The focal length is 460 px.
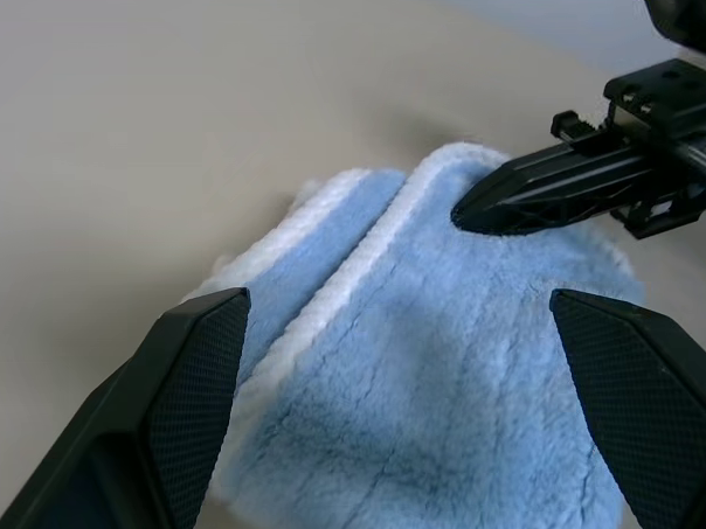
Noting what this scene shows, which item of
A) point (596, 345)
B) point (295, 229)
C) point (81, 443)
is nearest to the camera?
point (81, 443)

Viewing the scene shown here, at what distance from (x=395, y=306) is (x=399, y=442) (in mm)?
42

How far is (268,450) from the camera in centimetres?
10.5

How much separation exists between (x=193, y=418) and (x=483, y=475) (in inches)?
3.04

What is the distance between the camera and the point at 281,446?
106mm

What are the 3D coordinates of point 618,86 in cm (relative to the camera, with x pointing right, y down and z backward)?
(10.0, -6.7, -17.1)

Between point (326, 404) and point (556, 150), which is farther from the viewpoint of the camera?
point (556, 150)

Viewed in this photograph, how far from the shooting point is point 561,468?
0.390 ft

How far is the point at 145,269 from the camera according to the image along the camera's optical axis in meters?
0.156

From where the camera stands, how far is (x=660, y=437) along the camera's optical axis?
6.8 cm

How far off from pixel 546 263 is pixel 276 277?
10.7 cm

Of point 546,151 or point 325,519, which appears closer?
point 325,519

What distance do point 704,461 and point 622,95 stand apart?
151mm

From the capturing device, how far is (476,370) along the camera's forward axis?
5.27 inches

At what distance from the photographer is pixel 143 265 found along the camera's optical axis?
157 mm

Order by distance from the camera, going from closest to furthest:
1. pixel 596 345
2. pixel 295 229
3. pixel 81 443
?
pixel 81 443 → pixel 596 345 → pixel 295 229

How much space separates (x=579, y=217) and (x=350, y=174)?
0.281 ft

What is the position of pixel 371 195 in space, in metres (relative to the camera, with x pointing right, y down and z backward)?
(0.007, -0.026, -0.174)

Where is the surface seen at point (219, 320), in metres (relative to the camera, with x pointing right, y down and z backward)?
(-0.024, 0.010, -0.083)

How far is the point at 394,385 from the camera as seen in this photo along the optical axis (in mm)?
124

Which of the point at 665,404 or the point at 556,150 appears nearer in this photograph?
the point at 665,404

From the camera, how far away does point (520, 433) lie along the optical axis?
0.123 metres

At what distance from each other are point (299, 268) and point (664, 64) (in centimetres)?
15.5
